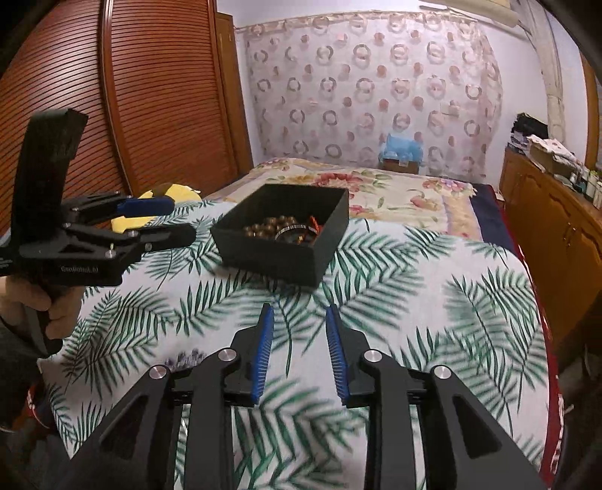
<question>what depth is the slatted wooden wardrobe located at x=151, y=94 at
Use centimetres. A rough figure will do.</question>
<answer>69 centimetres</answer>
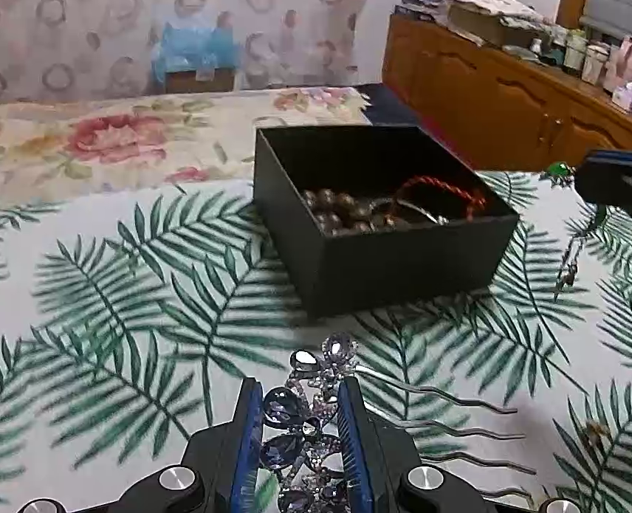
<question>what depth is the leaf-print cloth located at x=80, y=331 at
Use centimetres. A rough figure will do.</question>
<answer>21 centimetres</answer>
